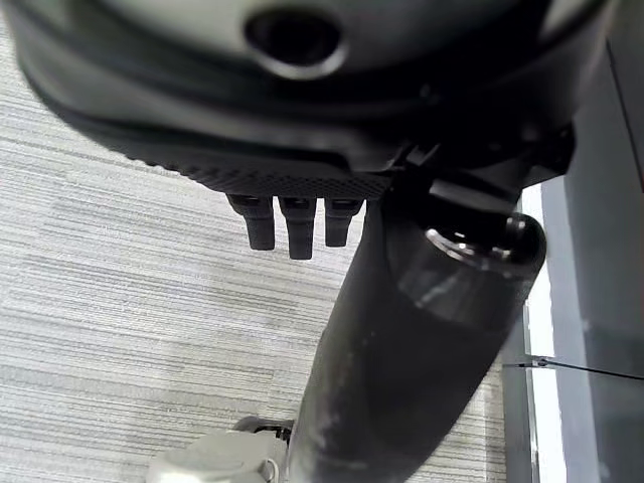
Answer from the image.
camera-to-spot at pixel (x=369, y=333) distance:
2.9 in
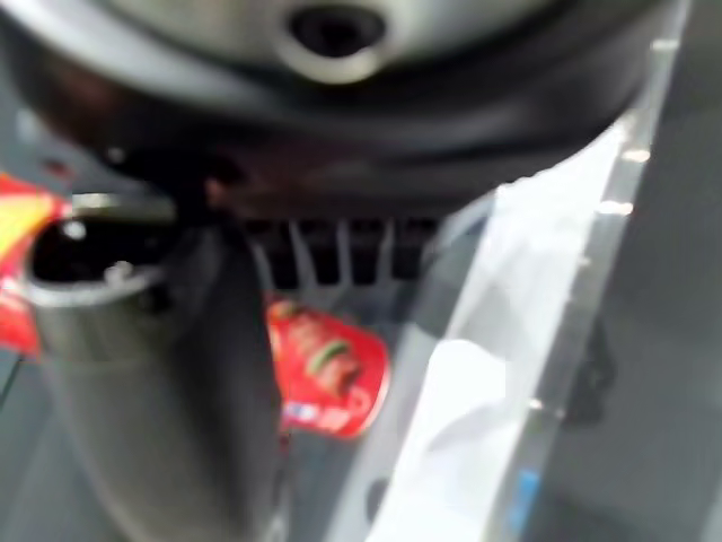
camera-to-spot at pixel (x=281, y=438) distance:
3.7 in
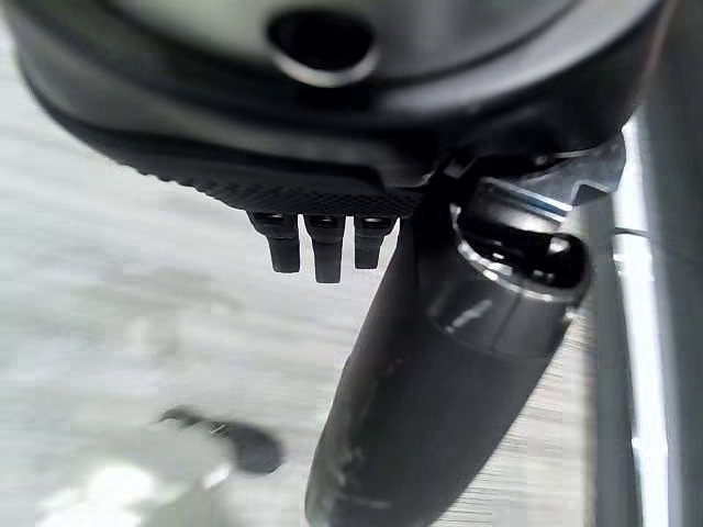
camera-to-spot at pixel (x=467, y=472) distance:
3.4 in
